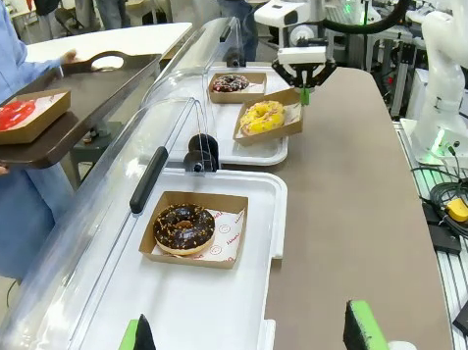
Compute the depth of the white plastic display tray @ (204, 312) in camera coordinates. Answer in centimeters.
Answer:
That's 45.3 cm.
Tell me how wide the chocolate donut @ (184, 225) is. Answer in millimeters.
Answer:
95 mm, roughly.
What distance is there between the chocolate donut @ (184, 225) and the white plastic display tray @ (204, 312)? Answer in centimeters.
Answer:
My estimate is 14.6 cm.
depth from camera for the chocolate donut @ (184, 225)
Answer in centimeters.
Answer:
The chocolate donut @ (184, 225) sits about 54.3 cm away.
